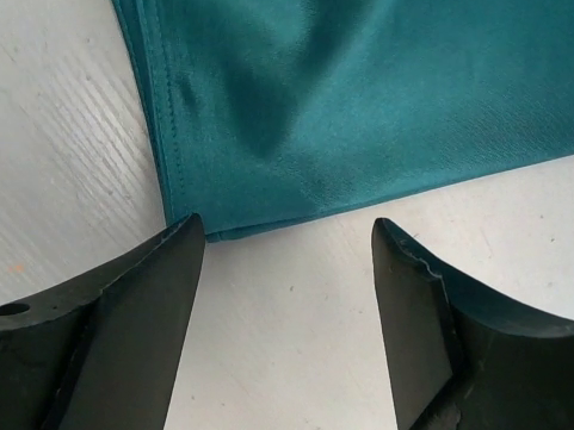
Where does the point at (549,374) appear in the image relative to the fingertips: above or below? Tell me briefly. In the image, the point at (549,374) is below the fingertips.
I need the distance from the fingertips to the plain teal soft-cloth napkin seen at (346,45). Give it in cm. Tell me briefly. Estimated at 7 centimetres.
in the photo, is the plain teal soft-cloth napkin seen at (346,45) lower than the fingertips No.
